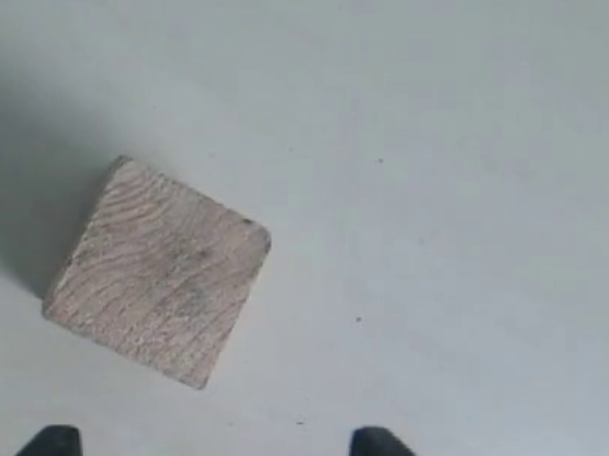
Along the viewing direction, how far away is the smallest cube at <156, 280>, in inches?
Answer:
about 7.9in
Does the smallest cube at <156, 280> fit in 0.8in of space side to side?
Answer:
no
